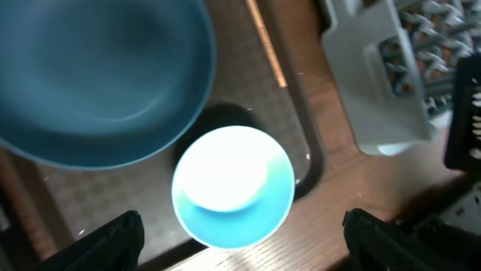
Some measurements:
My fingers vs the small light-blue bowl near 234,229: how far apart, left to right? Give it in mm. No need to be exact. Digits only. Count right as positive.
-7
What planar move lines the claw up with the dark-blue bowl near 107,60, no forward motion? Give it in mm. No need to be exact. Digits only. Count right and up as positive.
[-135, 33]
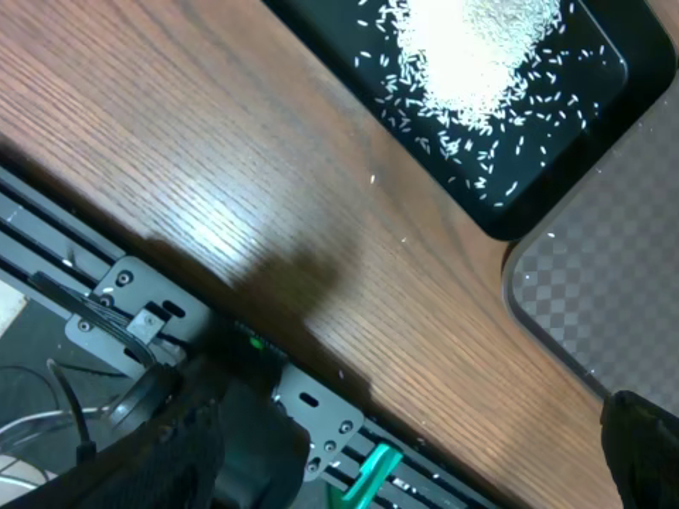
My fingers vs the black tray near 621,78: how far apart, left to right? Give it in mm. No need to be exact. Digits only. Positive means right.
164
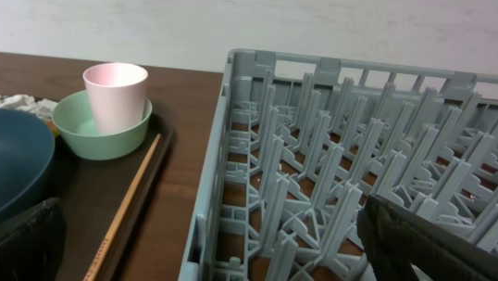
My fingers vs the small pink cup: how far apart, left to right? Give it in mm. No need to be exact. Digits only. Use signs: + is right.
-109
